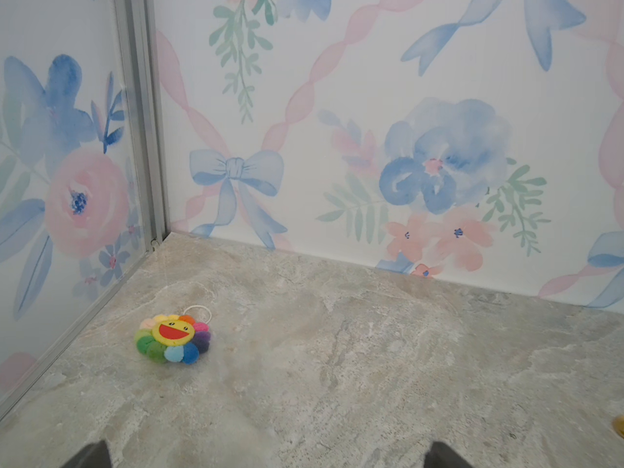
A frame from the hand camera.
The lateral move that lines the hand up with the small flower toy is 86 millimeters left.
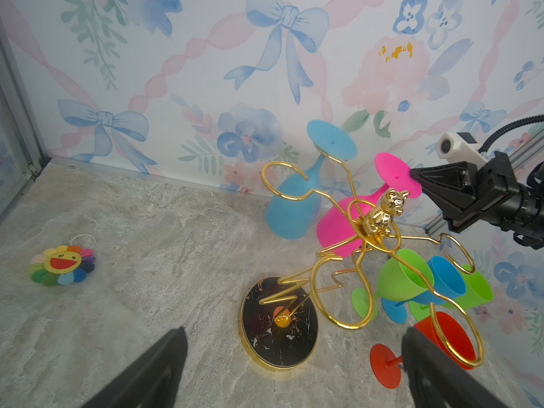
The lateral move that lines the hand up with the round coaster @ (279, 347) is 21 millimeters left.
